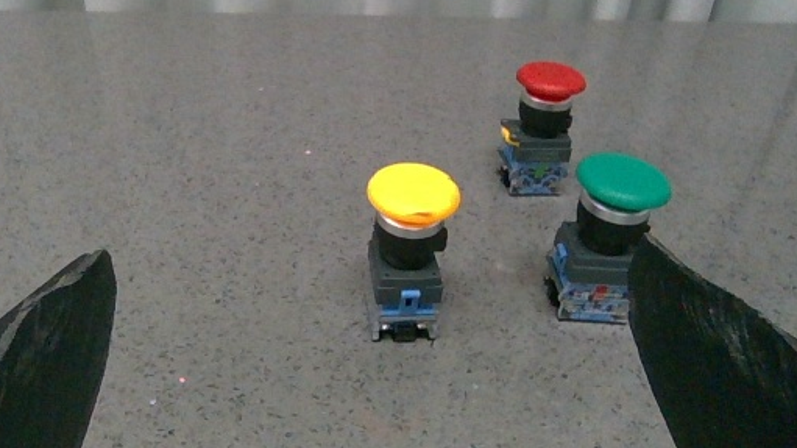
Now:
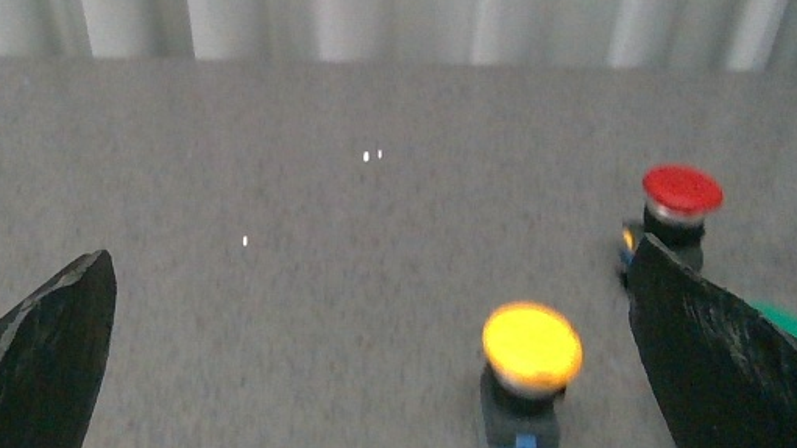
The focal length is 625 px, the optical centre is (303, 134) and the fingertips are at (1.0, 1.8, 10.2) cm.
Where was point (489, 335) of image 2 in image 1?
[373, 186]
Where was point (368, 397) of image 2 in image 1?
[261, 282]
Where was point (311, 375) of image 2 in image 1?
[202, 268]
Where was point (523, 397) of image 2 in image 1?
[406, 238]
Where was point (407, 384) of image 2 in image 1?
[299, 270]
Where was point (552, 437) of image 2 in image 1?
[436, 291]
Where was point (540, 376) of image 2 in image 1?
[421, 218]
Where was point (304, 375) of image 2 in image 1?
[195, 268]
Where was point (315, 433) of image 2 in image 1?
[206, 316]
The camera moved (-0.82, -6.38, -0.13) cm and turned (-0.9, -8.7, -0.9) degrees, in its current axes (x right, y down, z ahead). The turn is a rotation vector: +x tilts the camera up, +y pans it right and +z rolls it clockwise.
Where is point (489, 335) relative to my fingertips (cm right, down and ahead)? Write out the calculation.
Same point in image 1: (373, 186)
Lens distortion: small
With the camera's turn undone = (373, 186) rotated by (0.9, 8.7, 0.9) degrees = (471, 179)
Parallax in y = 179 - 335 = -156 px
Pixels from centre = 179 - 134 = 45 px
Depth = (focal length * move down - pixels from centre * move ahead) / parallax = (625 * (-6.38) - 45 * (-0.13)) / (-156) = (-3987.5 - (-5.85)) / (-156) = -3981.65 / (-156) = 25.5 cm
Right of the camera = (x - centre x) * depth / focal length = (489 - 303) * 25.5 / 625 = 7.6 cm
Down from the camera = (y - centre y) * depth / focal length = (335 - 134) * 25.5 / 625 = 8.2 cm
Offset = (right, down, depth) - fingertips = (7.6, 8.2, 25.5) - (1.0, 1.8, 10.2) = (6.6, 6.4, 15.3) cm
Would the fingertips close on that exact spot? no
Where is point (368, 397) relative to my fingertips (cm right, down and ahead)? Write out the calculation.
Same point in image 1: (261, 282)
Lens distortion: small
With the camera's turn undone = (261, 282) rotated by (0.9, 8.7, 0.9) degrees = (354, 272)
Parallax in y = 272 - 397 = -125 px
Pixels from centre = 272 - 134 = 138 px
Depth = (focal length * move down - pixels from centre * move ahead) / parallax = (625 * (-6.38) - 138 * (-0.13)) / (-125) = (-3987.5 - (-17.94)) / (-125) = -3969.56 / (-125) = 31.8 cm
Right of the camera = (x - centre x) * depth / focal length = (368 - 303) * 31.8 / 625 = 3.3 cm
Down from the camera = (y - centre y) * depth / focal length = (397 - 134) * 31.8 / 625 = 13.4 cm
Offset = (right, down, depth) - fingertips = (3.3, 13.4, 31.8) - (1.0, 1.8, 10.2) = (2.3, 11.6, 21.6) cm
Would the fingertips close on that exact spot? no
